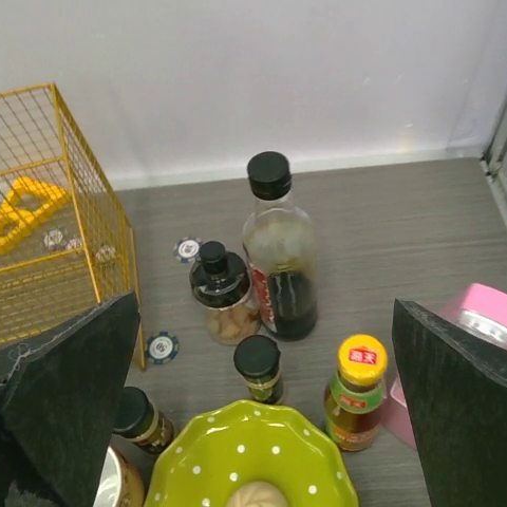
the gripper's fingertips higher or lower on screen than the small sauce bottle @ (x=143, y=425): higher
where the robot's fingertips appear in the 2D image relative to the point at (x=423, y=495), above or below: above
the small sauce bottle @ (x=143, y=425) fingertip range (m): 0.291
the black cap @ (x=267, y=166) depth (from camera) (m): 0.328
